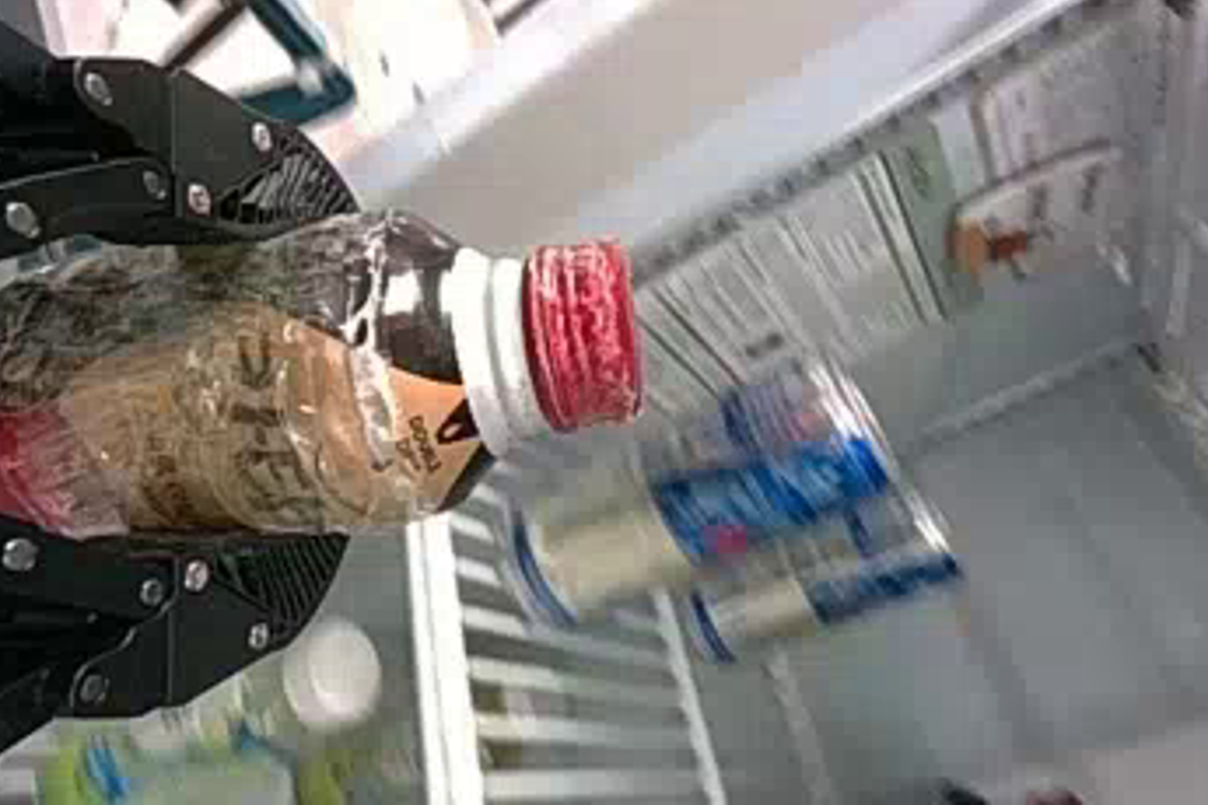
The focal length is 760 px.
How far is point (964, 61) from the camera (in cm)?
25.6
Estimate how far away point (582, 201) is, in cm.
27.4
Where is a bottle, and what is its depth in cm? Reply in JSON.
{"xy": [288, 383], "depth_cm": 12.0}
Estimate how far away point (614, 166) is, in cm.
26.4
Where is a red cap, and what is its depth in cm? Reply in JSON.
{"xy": [579, 278], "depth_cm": 11.9}
